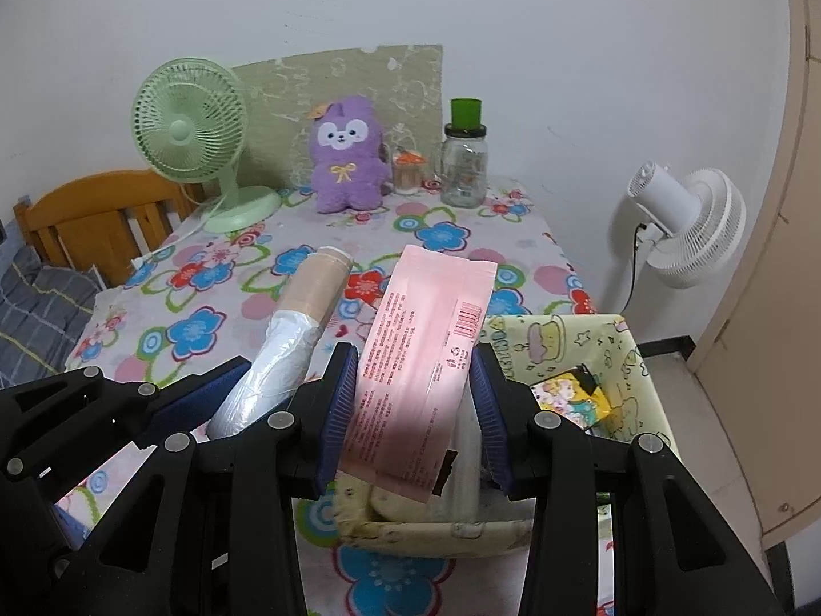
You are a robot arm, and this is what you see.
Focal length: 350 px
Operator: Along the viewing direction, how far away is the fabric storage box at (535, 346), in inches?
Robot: 10.1
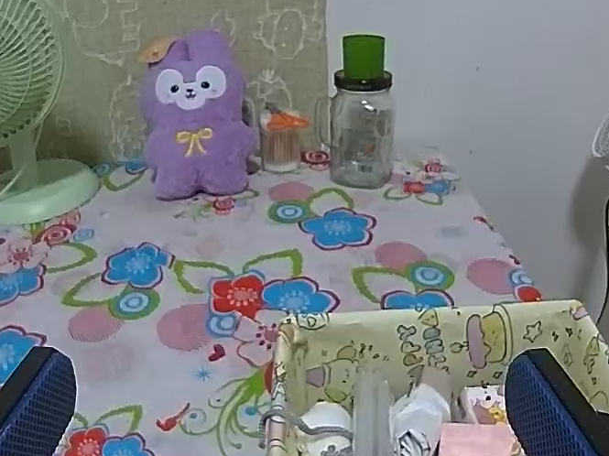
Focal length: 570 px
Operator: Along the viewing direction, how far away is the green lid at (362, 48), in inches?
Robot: 25.8
